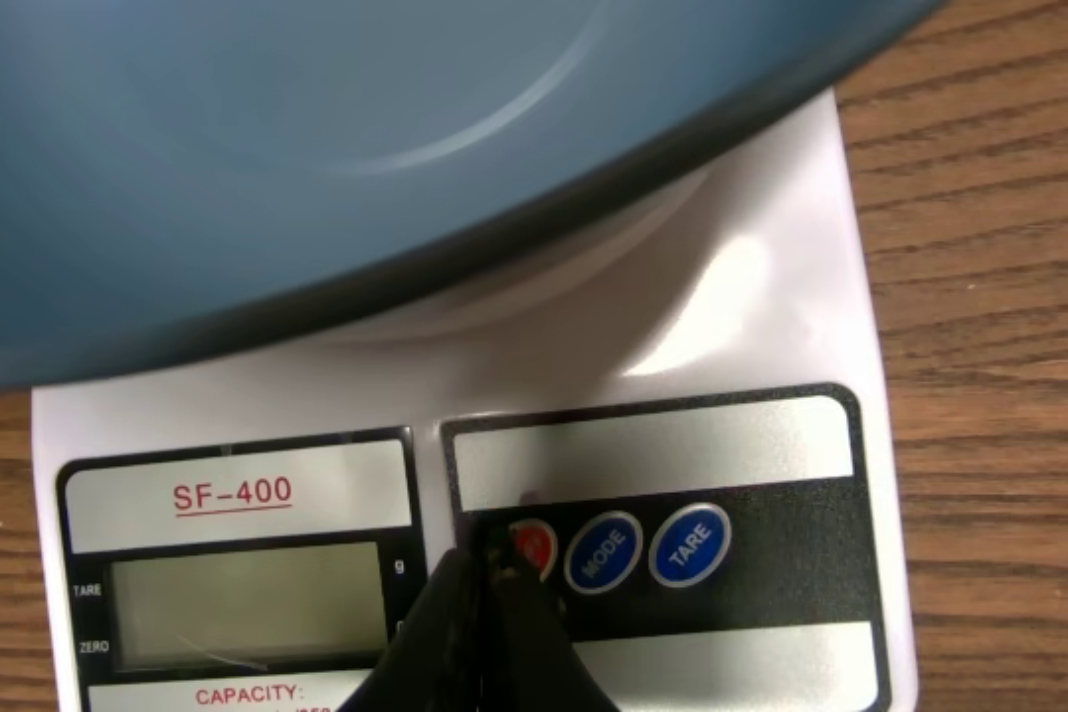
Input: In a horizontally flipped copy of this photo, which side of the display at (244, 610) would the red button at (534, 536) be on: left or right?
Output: left
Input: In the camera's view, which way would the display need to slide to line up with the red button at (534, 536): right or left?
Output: right
